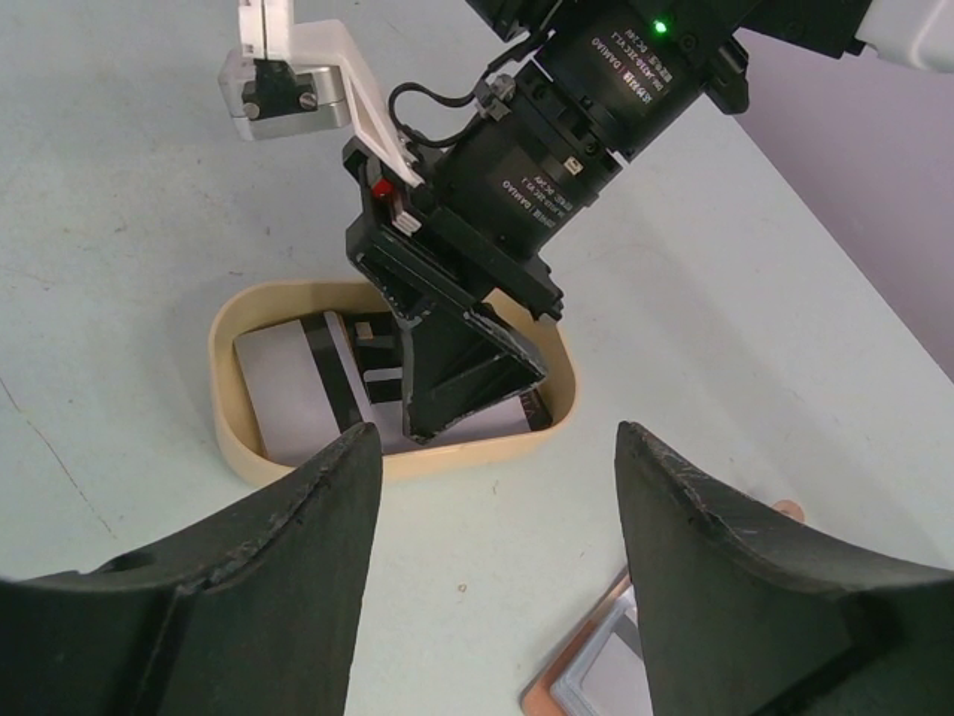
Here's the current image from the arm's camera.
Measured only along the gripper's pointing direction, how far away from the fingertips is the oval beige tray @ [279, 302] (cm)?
15.4 centimeters.
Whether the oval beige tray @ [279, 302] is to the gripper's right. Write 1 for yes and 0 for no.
0
